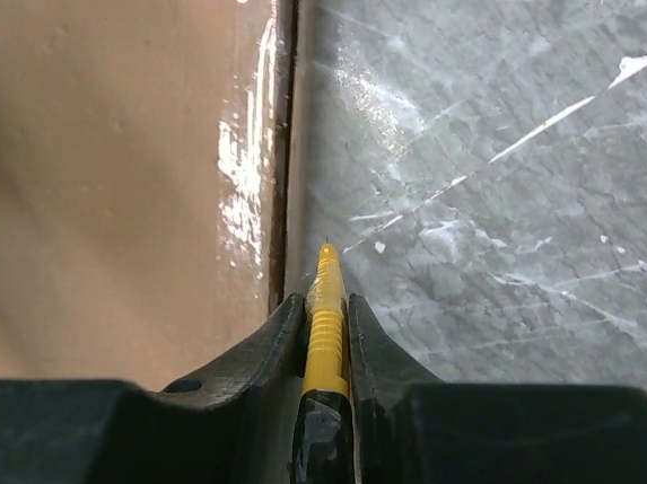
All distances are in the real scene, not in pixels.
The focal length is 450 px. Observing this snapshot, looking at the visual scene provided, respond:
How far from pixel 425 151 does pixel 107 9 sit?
0.16 m

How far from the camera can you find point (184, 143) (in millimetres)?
191

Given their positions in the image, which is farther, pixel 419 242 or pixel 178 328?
pixel 419 242

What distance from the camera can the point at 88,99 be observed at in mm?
202

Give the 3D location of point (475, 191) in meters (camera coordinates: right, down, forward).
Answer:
(0.084, -0.028, 0.241)

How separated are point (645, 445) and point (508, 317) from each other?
23.1cm

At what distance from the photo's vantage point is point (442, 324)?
25.0 centimetres

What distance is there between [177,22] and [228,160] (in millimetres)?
61

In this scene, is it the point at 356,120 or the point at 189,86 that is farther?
the point at 356,120

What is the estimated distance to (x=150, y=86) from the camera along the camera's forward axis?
0.637 ft

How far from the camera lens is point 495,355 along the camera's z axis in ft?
0.81

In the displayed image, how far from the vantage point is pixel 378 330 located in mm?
108

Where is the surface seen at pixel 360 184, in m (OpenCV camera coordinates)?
(0.021, -0.032, 0.250)

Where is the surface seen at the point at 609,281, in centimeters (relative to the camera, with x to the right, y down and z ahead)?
(15.6, 2.2, 23.4)

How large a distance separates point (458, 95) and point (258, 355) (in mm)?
199

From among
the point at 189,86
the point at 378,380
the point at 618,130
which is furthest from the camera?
the point at 618,130

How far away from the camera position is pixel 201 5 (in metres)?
0.19

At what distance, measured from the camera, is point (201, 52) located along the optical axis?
0.19 meters

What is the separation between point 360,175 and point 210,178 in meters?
0.09

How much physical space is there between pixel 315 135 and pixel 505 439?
0.23 m

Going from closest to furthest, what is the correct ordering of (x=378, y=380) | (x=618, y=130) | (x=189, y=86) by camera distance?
(x=378, y=380) → (x=189, y=86) → (x=618, y=130)

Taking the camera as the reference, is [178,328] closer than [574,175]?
Yes

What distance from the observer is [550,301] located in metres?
0.24
